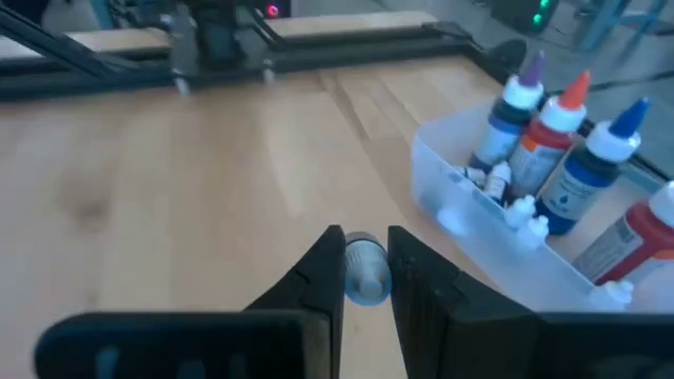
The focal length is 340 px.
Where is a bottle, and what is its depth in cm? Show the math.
Position in the image: (588, 173)
Opposite edges: (576, 146), (614, 180)
Size in pixels = √((614 − 576)² + (180 − 146)²) = 51 px
True size ≈ 3.6 cm
Distance = focal length × true size / size in pixels = 340 × 3.6 / 51 = 24.0 cm
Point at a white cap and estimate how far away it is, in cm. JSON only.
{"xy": [612, 147], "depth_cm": 23.7}
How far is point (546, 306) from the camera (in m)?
0.239
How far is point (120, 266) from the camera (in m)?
0.247
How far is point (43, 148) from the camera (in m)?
0.331
